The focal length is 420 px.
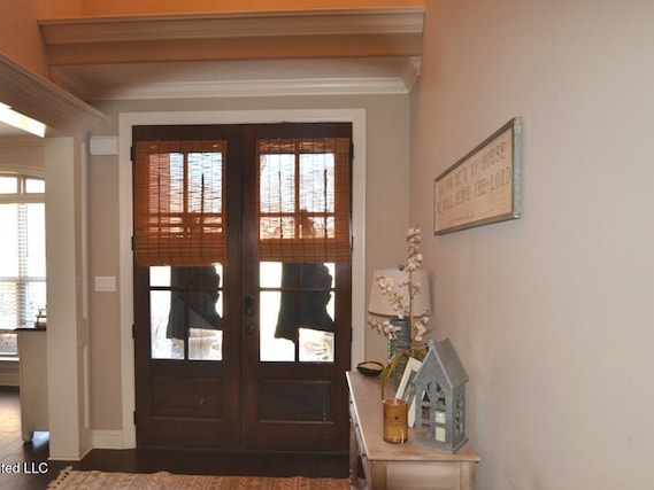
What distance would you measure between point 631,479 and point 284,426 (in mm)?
2595

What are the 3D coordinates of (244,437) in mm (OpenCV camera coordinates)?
(-606, 1409, 3055)

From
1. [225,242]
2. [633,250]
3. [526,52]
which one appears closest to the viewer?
[633,250]

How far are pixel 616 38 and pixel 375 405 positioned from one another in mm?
1511

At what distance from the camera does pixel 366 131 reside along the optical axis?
3021mm

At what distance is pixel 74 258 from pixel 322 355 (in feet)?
6.13

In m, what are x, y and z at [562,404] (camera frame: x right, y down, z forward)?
(0.54, 0.37, 0.98)

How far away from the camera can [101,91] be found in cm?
299

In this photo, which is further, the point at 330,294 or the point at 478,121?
the point at 330,294

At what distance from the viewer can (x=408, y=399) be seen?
1.63m

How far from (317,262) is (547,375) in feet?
6.72

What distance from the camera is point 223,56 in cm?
256

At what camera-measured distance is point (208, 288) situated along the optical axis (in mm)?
3055

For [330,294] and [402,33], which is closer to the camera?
[402,33]

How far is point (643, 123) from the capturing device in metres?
0.73

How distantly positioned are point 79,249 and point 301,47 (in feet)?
6.75

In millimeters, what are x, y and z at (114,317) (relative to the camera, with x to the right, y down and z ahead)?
(-1576, 536, 3066)

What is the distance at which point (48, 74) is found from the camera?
2619 millimetres

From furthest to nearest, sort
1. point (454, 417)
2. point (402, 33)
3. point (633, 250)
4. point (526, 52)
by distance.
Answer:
point (402, 33), point (454, 417), point (526, 52), point (633, 250)

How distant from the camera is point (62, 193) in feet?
9.34

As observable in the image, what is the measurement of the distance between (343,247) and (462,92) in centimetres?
149

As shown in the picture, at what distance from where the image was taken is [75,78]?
277 centimetres

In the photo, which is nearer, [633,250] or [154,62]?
[633,250]
